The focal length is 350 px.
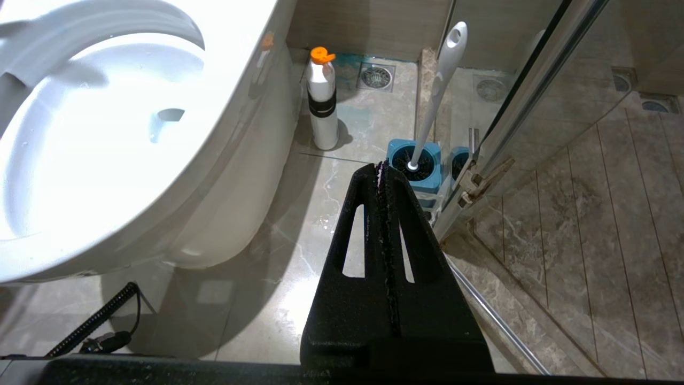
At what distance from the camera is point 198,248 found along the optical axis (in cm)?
61.9

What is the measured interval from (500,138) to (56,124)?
0.62 metres

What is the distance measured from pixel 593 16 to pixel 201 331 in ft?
2.41

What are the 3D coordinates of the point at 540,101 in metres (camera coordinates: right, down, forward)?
(0.175, -0.080, 0.302)

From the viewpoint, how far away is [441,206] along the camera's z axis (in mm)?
608

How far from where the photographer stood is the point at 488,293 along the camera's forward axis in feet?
2.11

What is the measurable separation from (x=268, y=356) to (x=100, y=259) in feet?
1.28

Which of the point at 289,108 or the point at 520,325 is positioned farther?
the point at 289,108

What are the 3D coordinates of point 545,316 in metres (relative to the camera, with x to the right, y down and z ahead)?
(0.382, 0.237, 0.639)

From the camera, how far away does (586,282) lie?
683mm

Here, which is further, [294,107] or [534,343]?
[294,107]

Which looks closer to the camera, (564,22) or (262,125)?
(564,22)

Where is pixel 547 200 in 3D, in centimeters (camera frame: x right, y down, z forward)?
(45.2, 2.0, 75.3)

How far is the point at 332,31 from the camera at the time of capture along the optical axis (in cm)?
91.9

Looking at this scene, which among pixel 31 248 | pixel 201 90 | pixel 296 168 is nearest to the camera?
pixel 31 248

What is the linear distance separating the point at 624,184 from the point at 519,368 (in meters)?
0.51

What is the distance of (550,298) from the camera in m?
0.67

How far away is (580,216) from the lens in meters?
0.74

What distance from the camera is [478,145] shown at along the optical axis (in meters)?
0.42

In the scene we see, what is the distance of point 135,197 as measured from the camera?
1.141ft

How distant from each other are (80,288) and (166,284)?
17.7 centimetres

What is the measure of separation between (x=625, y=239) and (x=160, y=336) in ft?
3.22

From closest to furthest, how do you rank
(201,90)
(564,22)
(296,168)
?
(564,22) → (201,90) → (296,168)
